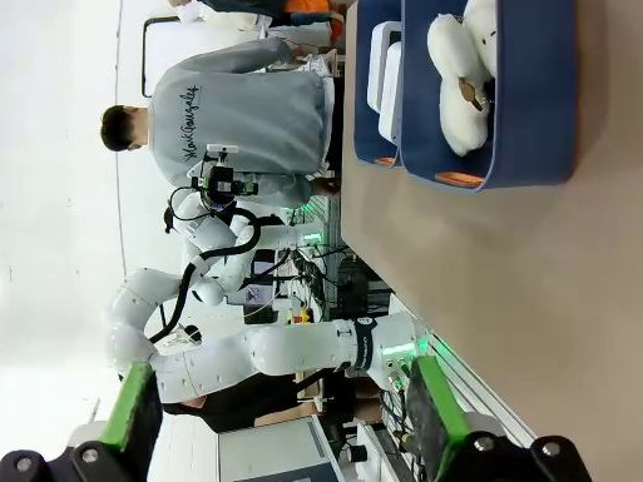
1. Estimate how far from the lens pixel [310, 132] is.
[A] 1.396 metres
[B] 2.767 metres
[A] 1.396 metres
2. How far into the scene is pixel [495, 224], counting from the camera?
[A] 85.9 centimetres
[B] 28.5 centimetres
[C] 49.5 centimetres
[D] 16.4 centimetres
[C] 49.5 centimetres
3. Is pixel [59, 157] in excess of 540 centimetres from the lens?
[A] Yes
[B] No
[B] No
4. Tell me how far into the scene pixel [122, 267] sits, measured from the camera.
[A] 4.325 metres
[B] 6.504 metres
[A] 4.325 metres
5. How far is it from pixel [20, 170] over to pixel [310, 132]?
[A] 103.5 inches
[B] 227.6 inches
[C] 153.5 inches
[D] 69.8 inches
[C] 153.5 inches
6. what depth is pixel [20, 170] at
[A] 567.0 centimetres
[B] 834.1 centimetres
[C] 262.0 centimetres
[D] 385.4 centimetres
[D] 385.4 centimetres
